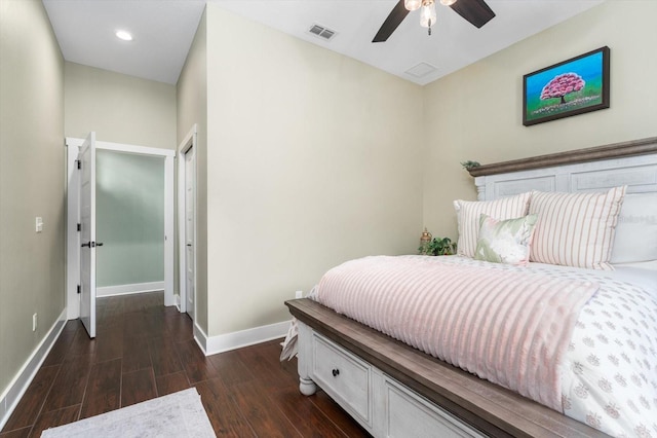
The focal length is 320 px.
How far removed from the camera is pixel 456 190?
393cm

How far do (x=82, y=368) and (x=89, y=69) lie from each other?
338 centimetres

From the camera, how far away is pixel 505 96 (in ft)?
11.3

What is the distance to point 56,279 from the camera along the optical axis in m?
3.31

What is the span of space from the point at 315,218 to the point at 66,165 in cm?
298

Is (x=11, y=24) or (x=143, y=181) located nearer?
(x=11, y=24)

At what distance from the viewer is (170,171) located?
422cm

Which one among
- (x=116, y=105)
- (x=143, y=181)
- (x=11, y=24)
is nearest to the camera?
(x=11, y=24)

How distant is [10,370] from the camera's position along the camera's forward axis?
1.95m

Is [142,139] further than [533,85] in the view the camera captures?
Yes

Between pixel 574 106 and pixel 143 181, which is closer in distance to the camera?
pixel 574 106

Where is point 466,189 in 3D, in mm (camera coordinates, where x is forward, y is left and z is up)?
(3820, -1656, 351)

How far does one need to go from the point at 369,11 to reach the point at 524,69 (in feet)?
5.68

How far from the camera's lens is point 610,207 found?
2139mm

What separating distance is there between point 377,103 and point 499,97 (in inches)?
52.9

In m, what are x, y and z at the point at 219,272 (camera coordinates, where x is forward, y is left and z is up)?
(2.77, 0.95, -0.47)

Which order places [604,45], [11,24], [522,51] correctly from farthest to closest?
[522,51]
[604,45]
[11,24]

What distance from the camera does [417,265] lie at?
1810 mm

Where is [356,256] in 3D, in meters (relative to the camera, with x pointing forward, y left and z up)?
(3.66, -0.32, -0.43)

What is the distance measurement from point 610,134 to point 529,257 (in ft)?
4.70

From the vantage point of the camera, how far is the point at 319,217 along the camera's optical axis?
3.38 meters

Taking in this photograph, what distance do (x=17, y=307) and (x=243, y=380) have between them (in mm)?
1569

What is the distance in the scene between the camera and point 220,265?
9.12 feet
